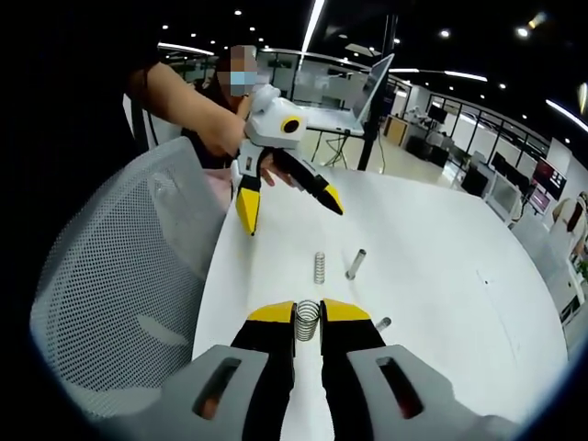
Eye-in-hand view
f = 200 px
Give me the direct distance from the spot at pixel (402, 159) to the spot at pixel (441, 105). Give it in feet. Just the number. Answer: 10.5
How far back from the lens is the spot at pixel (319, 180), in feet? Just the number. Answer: 0.9
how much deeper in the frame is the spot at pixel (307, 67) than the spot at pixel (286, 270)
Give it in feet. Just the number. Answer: 12.7
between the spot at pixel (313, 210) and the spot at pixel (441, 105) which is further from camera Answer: spot at pixel (441, 105)
